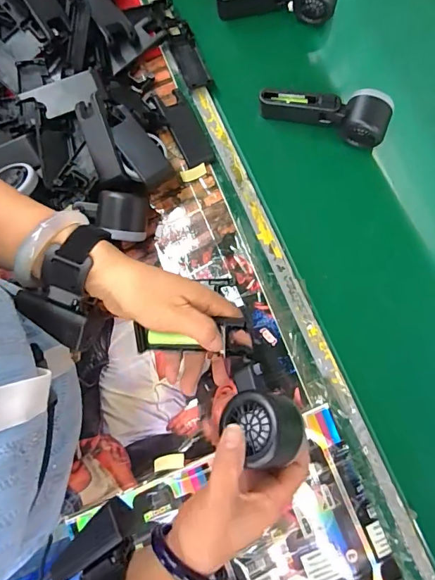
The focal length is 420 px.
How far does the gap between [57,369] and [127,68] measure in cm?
38.8

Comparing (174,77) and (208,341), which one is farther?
(174,77)

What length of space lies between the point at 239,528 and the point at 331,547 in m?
0.215

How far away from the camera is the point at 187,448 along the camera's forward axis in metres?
0.501

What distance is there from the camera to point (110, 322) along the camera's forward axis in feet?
1.728

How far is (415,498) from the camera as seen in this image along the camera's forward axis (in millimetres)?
628

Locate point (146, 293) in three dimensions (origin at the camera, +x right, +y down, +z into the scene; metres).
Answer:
(-0.054, 0.000, 0.332)

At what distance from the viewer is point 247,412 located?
1.119 feet

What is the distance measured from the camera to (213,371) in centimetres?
50.4

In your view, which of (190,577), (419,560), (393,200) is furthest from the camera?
(393,200)

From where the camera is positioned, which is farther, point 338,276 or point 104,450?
point 338,276

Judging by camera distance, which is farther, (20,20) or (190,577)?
(20,20)

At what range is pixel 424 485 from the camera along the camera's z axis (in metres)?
0.635

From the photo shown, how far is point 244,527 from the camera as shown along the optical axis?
1.092 ft

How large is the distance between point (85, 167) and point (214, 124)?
177 mm

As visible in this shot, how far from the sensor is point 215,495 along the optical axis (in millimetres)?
323

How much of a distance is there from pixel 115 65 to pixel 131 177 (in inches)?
7.05

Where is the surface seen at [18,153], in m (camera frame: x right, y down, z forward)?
(-0.234, -0.165, 0.502)

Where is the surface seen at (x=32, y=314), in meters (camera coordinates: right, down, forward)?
(-0.151, 0.017, 0.360)

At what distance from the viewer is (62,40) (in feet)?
1.719

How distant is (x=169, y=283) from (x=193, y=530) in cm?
18.3

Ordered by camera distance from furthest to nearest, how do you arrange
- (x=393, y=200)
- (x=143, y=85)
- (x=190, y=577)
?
(x=393, y=200) → (x=143, y=85) → (x=190, y=577)

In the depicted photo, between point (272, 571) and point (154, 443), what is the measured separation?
7.48 inches
